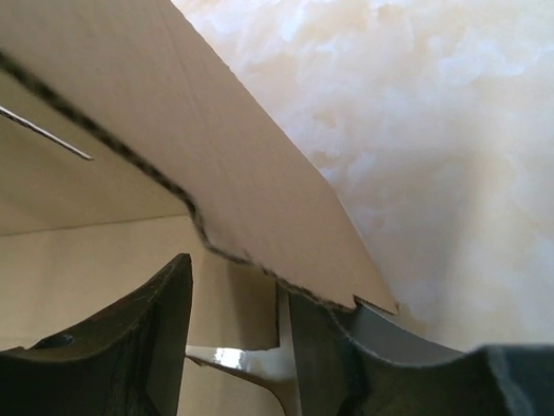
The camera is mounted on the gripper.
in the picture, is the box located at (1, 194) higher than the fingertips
yes
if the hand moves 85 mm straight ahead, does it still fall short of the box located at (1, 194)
no
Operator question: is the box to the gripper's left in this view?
yes
